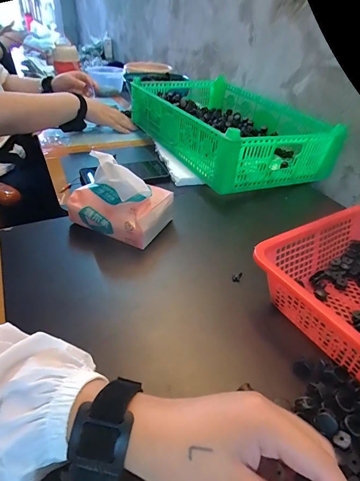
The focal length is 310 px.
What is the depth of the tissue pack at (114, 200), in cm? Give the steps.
Edge pixels: (75, 189), (162, 230)
Real span ~ 14.5 cm
Apparent span = sqrt((162 - 75)**2 + (230 - 189)**2) = 96 px
Distance = focal length * real span / apparent span = 310 * 14.5 / 96 = 46.8 cm
